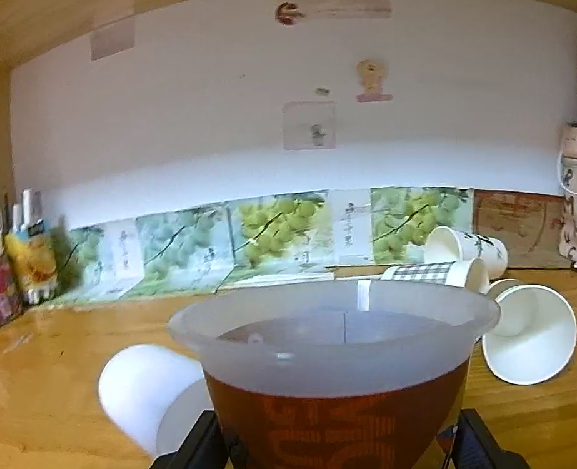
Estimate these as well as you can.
Can you tell how far pixel (53, 94) is from the camera? Report lengths in inches. Digits only.

22.0

Point to the held cup, then give the depth in inches.

(147, 391), 7.0 inches

Pixel (247, 139) or pixel (363, 300), farther from camera?

pixel (247, 139)

